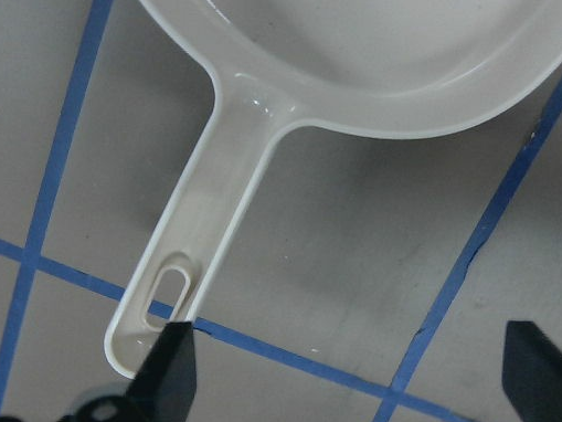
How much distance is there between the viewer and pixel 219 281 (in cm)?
31.2

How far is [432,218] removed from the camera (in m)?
0.29

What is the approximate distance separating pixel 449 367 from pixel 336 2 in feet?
0.73

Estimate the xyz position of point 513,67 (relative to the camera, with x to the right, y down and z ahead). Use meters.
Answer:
(0.113, -0.070, 0.243)

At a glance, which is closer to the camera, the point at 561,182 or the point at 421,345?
the point at 561,182

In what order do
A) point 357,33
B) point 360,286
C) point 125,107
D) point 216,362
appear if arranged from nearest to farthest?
point 357,33 < point 125,107 < point 360,286 < point 216,362

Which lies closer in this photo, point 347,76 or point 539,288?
point 347,76

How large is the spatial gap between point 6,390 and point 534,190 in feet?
1.16

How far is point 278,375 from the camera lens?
0.33 meters

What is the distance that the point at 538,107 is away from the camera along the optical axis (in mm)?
263

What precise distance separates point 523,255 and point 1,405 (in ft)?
1.14

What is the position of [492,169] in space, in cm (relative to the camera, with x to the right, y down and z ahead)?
(11.6, -2.3, 27.6)

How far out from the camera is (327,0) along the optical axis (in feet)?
0.83

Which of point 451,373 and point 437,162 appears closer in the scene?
point 437,162

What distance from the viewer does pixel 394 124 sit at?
26.2cm

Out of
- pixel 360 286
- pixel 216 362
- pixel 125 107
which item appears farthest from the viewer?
pixel 216 362

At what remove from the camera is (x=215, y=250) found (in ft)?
0.79

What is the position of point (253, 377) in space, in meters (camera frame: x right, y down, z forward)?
(-0.017, 0.105, 0.331)

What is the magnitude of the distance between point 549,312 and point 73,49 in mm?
306

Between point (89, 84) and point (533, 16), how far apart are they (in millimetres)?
231

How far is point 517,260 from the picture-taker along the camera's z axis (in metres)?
0.29

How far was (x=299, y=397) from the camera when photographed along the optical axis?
1.090 feet

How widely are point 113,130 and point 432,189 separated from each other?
7.05 inches
